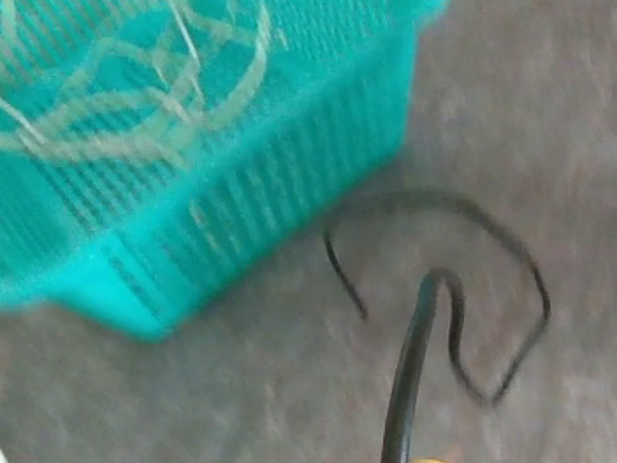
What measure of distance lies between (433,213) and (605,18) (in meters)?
0.193

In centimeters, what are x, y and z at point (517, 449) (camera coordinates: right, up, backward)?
(8.9, -9.3, -28.5)

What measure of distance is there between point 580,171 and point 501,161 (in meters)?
0.045

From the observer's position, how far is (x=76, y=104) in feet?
1.767

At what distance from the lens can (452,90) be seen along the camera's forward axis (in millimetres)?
438

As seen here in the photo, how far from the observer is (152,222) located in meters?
0.297

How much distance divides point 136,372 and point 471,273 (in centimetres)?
18.2

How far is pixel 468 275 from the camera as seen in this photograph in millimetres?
347

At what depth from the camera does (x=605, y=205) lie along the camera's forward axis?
0.348 meters

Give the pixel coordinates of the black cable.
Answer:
(405, 386)

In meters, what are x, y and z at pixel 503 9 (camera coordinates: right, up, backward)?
(0.137, 0.156, -0.476)

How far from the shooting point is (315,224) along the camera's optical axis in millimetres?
400

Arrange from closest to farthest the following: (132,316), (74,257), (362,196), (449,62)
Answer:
(74,257) → (132,316) → (362,196) → (449,62)

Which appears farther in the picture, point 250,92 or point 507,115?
point 250,92

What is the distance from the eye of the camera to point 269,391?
0.341 m

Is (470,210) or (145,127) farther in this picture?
(145,127)

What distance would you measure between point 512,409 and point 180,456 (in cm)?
15.7

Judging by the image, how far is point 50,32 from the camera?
0.565 m
